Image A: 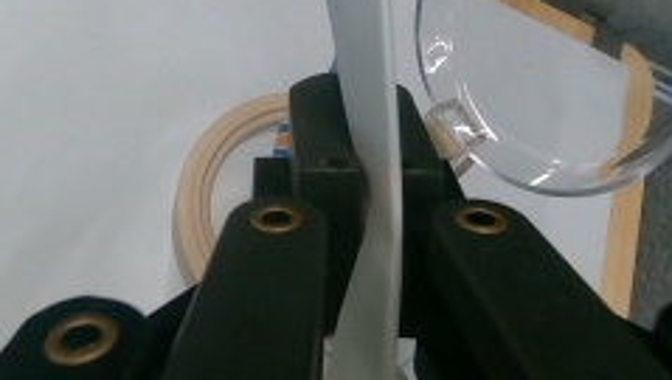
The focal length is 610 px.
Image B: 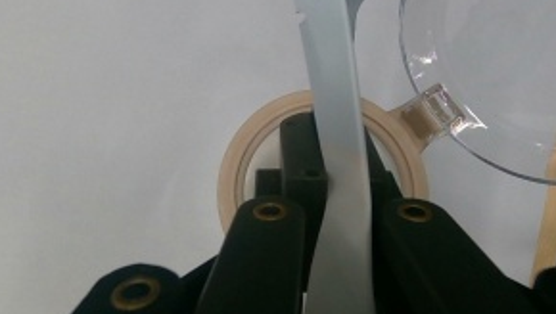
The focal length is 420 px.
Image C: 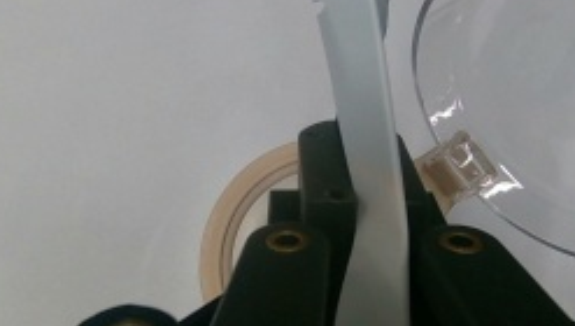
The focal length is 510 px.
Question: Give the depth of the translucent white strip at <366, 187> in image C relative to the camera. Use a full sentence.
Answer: The translucent white strip at <366, 187> in image C has a depth from the camera of 0.092 meters.

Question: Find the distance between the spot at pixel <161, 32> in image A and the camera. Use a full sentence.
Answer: Seen from the camera, the spot at pixel <161, 32> in image A lies at a depth of 0.297 meters.

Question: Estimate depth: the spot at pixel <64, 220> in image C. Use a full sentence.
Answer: The z-distance from the camera to the spot at pixel <64, 220> in image C is 0.246 meters.

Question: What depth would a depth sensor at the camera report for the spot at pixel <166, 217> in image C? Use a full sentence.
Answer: The depth at the spot at pixel <166, 217> in image C is 0.249 meters.

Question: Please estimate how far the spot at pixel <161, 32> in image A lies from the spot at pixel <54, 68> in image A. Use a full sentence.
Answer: Going straight from the spot at pixel <161, 32> in image A to the spot at pixel <54, 68> in image A covers 0.054 meters.

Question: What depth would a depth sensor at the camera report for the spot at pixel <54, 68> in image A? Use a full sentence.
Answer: The distance between the camera and the spot at pixel <54, 68> in image A comes out to 0.274 meters.

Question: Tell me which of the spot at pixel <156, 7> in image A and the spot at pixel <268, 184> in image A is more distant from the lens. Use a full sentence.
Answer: Measured from the camera, the farther of the spot at pixel <156, 7> in image A and the spot at pixel <268, 184> in image A is the spot at pixel <156, 7> in image A.

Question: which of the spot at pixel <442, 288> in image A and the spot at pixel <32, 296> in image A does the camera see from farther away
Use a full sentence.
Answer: Of the pair the spot at pixel <442, 288> in image A and the spot at pixel <32, 296> in image A, the one farther out is the spot at pixel <32, 296> in image A.

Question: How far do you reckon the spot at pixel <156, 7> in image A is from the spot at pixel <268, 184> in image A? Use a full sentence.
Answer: Between the spot at pixel <156, 7> in image A and the spot at pixel <268, 184> in image A, the distance is 0.237 meters.

